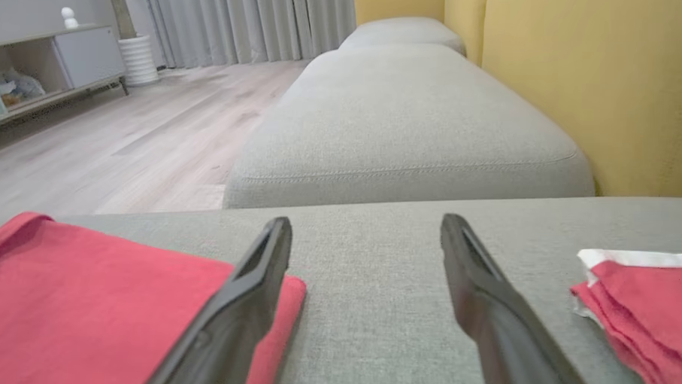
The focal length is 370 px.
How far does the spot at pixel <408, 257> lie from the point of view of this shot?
approximately 26.8 cm
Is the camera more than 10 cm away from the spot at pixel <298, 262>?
yes
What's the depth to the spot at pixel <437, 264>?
approximately 25.8 cm
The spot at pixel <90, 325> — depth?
approximately 18.9 cm
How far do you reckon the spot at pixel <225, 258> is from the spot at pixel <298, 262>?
approximately 5.8 cm
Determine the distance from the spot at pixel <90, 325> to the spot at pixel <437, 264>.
approximately 20.7 cm
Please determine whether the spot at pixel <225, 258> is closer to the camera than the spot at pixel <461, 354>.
no
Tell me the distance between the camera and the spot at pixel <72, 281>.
approximately 20.9 cm
